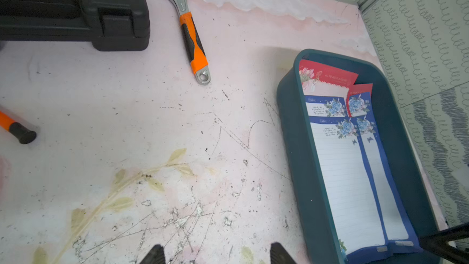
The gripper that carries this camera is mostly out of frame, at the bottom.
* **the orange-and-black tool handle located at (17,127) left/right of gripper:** Left.
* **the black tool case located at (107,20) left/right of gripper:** Left.
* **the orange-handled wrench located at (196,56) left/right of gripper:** Left.
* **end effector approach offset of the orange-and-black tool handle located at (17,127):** 11.4 centimeters.
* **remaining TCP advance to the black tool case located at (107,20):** 18.0 centimeters.
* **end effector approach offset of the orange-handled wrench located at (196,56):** 25.2 centimeters.
